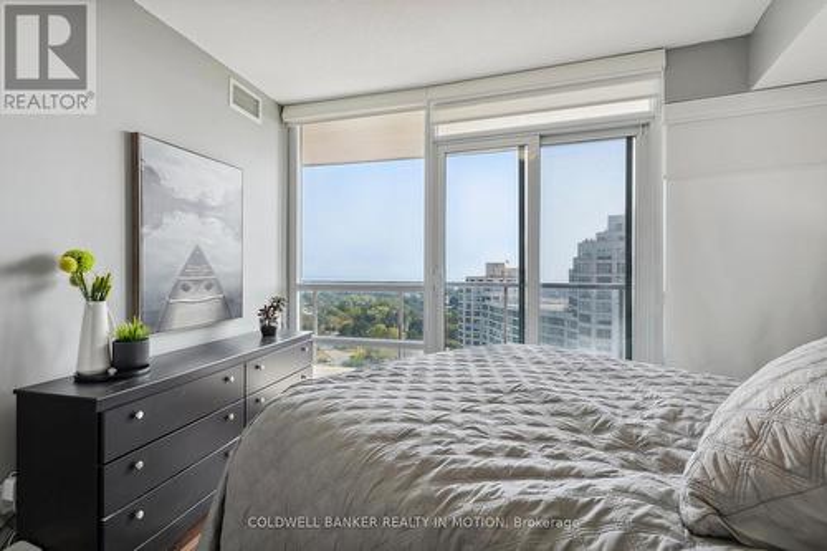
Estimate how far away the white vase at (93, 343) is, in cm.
176.9
